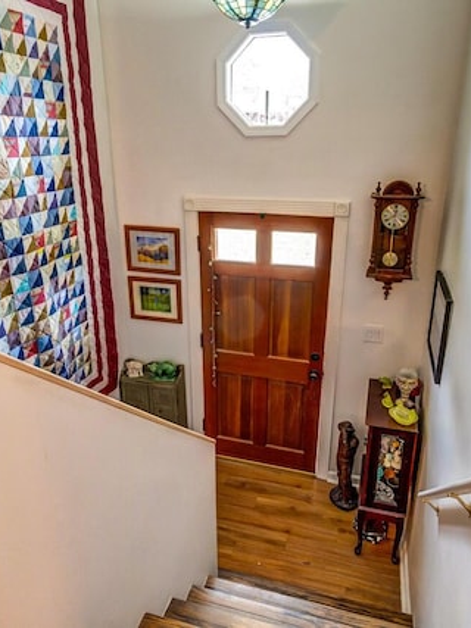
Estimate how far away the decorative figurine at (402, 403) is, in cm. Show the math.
Endpoints: (403, 368), (402, 426)
True size: about 37.7 cm
Size in the image = sqrt((403 - 402)^2 + (426 - 368)^2) = 58 px
Focal length: about 520 px
Depth = focal length * true size / size in the image = 520 * 37.7 / 58 = 338.0 cm
